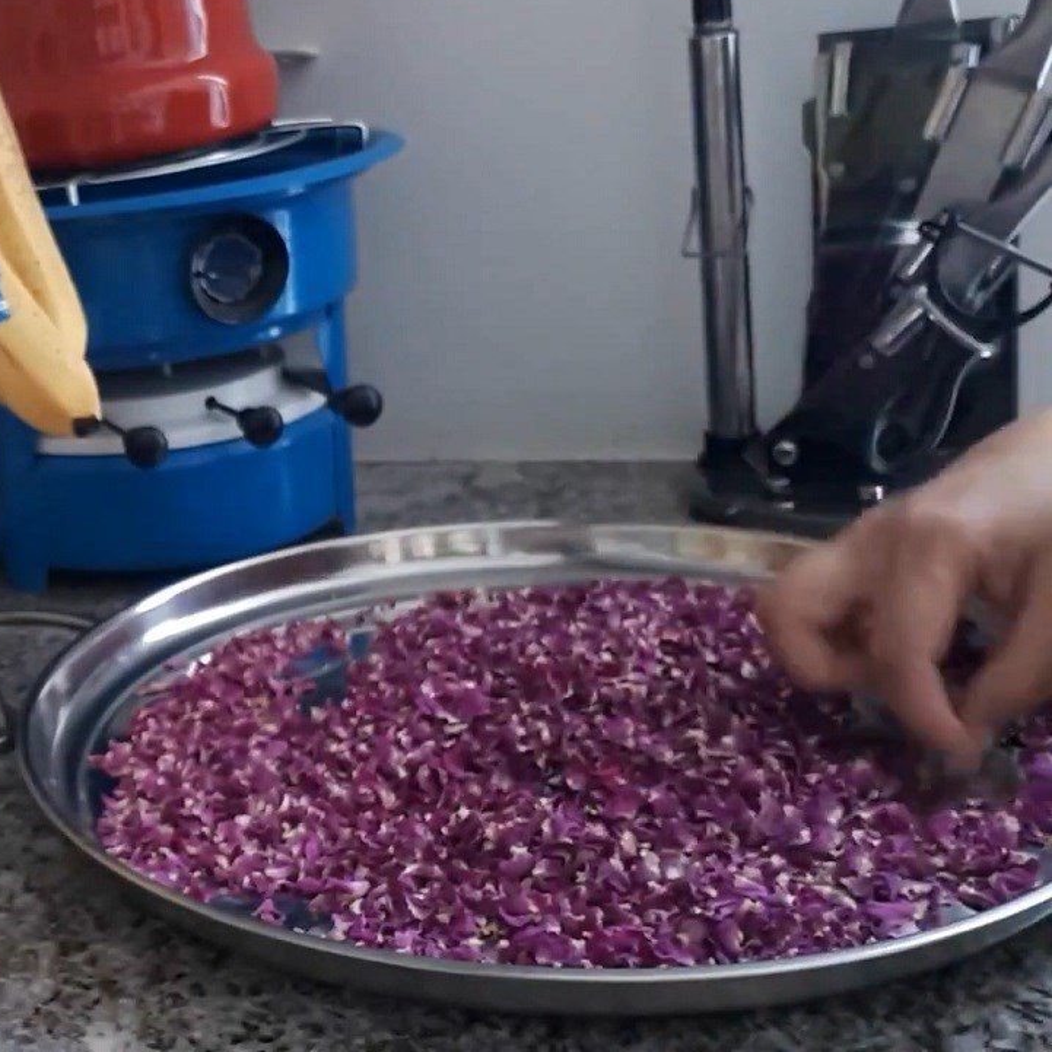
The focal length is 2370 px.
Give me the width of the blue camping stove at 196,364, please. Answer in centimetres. 27.4cm
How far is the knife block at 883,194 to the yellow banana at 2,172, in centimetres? 50.6cm
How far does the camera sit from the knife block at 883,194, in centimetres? 126.7cm
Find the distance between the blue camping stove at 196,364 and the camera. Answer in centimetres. 121.4cm
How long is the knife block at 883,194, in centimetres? 23.5cm
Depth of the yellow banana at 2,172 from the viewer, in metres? 0.977m
